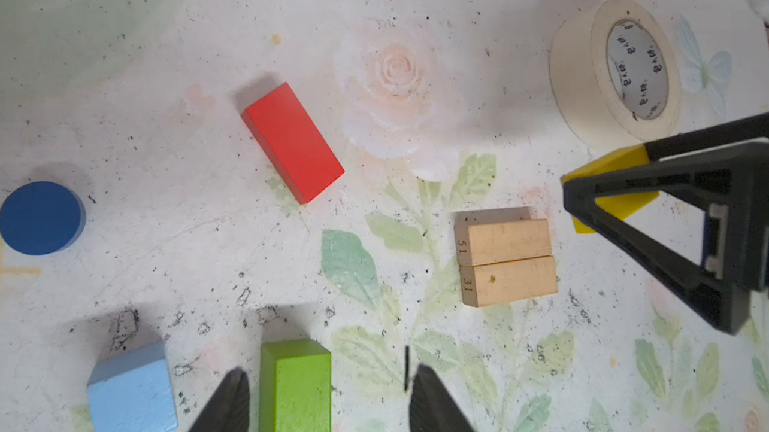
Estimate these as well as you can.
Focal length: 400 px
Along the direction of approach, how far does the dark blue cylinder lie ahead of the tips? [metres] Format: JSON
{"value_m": 0.088}

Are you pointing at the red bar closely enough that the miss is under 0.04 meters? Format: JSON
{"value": true}

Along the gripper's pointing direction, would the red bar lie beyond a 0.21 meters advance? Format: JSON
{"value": false}

